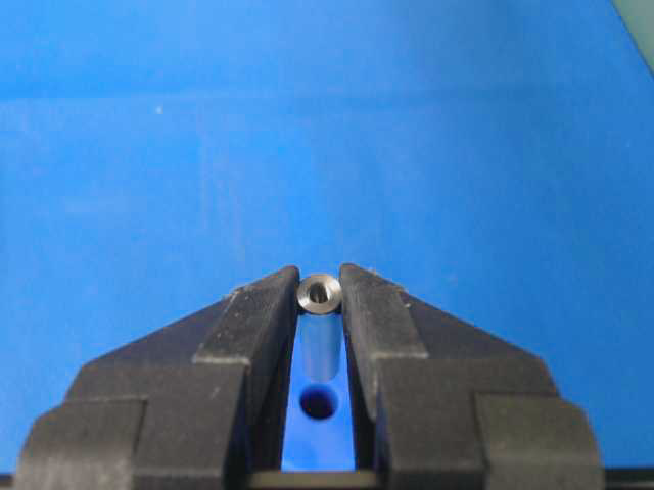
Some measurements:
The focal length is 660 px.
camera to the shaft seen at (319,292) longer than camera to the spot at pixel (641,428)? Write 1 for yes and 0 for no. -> 0
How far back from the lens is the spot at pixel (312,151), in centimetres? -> 33.4 centimetres, roughly.
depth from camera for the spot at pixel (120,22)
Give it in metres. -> 0.367 metres or so.
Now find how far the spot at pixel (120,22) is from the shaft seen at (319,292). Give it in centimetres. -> ~28.4 centimetres
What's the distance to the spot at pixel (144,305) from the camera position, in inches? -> Roughly 11.1 inches.
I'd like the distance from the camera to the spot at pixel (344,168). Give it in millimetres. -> About 330 millimetres.
